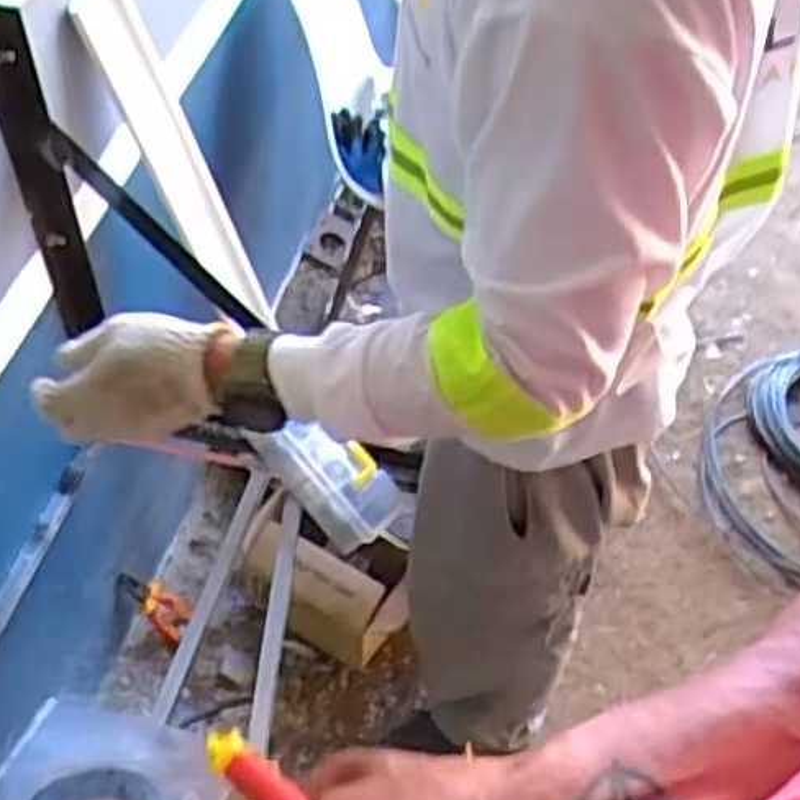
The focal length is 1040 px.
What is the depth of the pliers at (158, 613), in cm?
165.4
